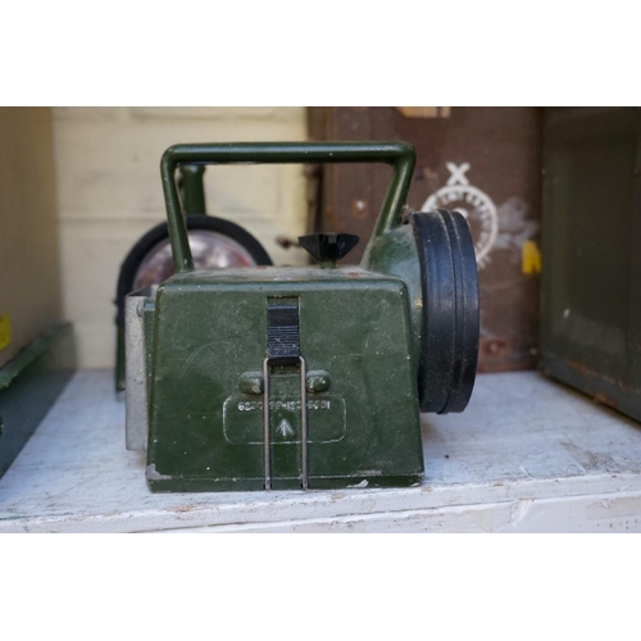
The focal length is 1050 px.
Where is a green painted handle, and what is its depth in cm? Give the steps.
Pixel: (283, 155)
Edge pixels: (163, 186), (414, 160)
Size in the image = √((414 − 163)² + (186 − 160)²) = 252 px
Real size ≈ 15.0 cm
Distance from the camera = focal length × real size / size in the image = 1050 × 15.0 / 252 = 62.5 cm
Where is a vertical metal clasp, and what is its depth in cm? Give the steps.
Pixel: (283, 357)
Edge pixels: (271, 487), (283, 300)
Size in the image = √((283 − 271)² + (487 − 300)²) = 187 px
Real size ≈ 10.1 cm
Distance from the camera = focal length × real size / size in the image = 1050 × 10.1 / 187 = 56.7 cm
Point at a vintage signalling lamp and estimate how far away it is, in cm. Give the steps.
Pixel: (303, 345)
Edge pixels: (128, 442), (472, 250)
Size in the image = √((472 − 128)² + (442 − 250)²) = 394 px
Real size ≈ 21.5 cm
Distance from the camera = focal length × real size / size in the image = 1050 × 21.5 / 394 = 57.3 cm
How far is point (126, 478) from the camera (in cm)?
61.3
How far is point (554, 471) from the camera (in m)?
0.61
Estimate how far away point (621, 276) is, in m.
0.70
